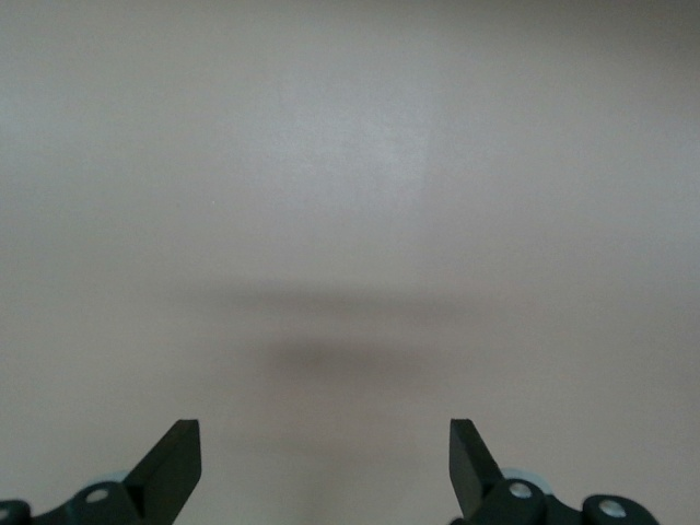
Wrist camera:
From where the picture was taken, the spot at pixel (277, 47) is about 495 millimetres away.
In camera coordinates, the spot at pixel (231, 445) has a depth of 572 millimetres.
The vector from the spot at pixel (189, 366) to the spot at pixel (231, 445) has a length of 123 millimetres.
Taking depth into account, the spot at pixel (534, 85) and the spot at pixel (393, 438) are 479 millimetres apart.
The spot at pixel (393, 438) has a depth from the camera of 570 millimetres.
